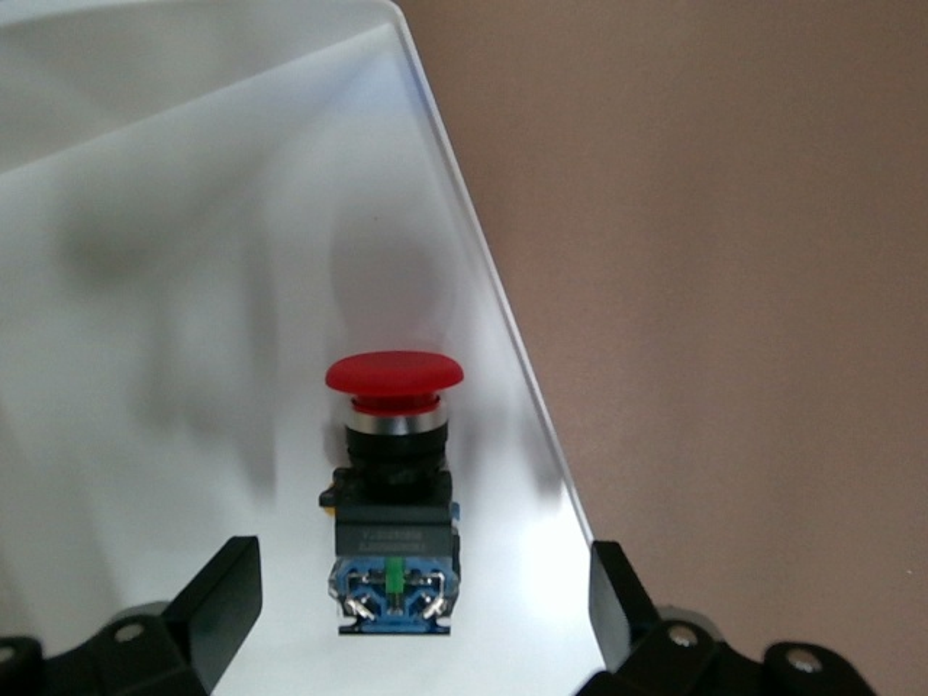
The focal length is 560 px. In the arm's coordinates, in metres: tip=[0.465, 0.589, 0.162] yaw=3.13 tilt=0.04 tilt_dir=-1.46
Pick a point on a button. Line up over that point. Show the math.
Button: pixel (392, 486)
Where the gripper would land: (430, 554)
Gap right in the image ≈ -0.010 m
Gap up in the image ≈ 0.021 m
Image right, in the arm's axes = (cos(yaw), sin(yaw)) = (cos(3.13), sin(3.13)) = (-1.000, 0.012)
Image up, in the arm's axes = (-sin(yaw), cos(yaw)) = (-0.012, -1.000)
Move = gap right × image right + gap up × image up = -0.010 × (-1.000, 0.012) + 0.021 × (-0.012, -1.000) = (0.010, -0.021) m
Target = tip + move = (0.465, 0.589) + (0.010, -0.021) = (0.475, 0.568) m
Length of the move = √(0.010² + (-0.021)²) = 0.023 m
Lined up before the move (within 0.02 m)? 0.023 ≥ 0.02, so no
